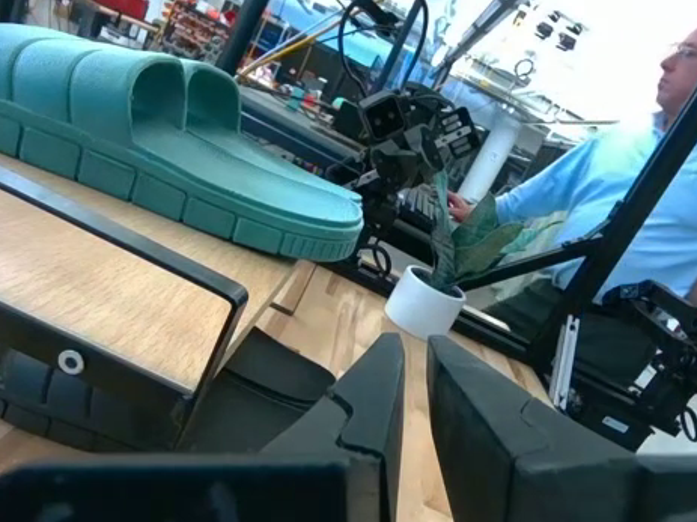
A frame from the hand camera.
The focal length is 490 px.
The distance between the lens and point (136, 364) is 141 millimeters.
Looking at point (158, 336) and point (133, 217), what sits nearer the lens is point (158, 336).
As the crow flies, point (161, 220) to point (2, 88) is 90 millimeters.
